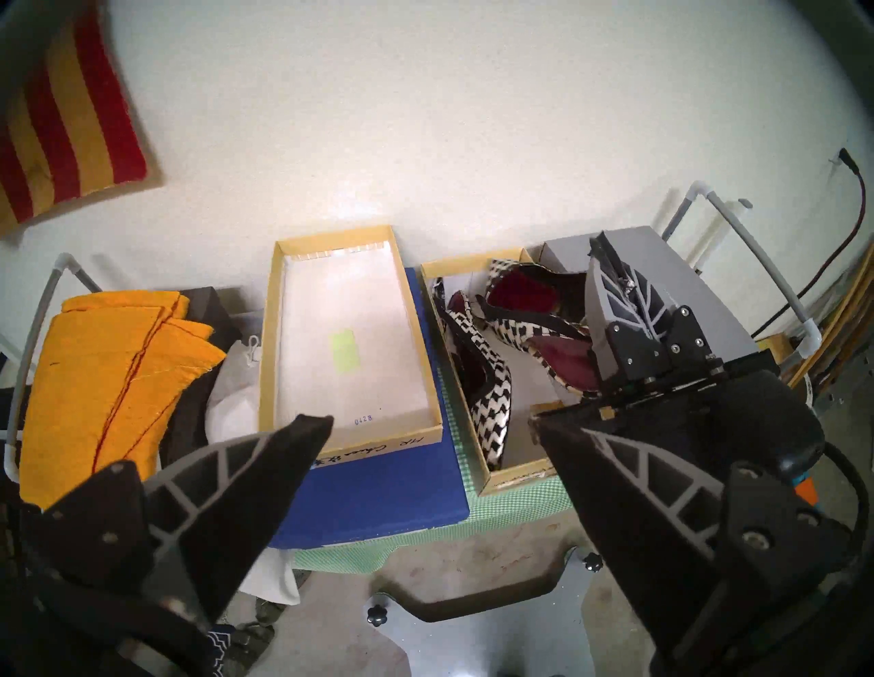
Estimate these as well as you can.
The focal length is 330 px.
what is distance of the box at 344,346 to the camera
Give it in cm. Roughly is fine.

Depth: 35cm.

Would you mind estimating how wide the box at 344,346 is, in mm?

Somewhere near 160mm.

